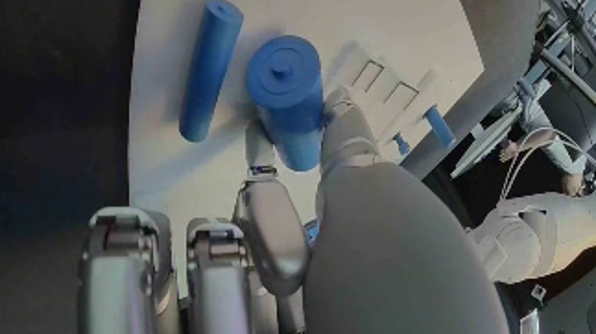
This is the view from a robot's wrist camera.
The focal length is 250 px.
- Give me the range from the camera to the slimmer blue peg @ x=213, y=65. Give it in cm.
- 8.1 centimeters
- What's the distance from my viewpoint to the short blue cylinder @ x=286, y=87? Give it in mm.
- 96 millimeters
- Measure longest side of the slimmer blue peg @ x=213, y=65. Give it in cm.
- 5.1 centimeters
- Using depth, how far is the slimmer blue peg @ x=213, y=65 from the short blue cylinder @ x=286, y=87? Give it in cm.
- 3.0 centimeters
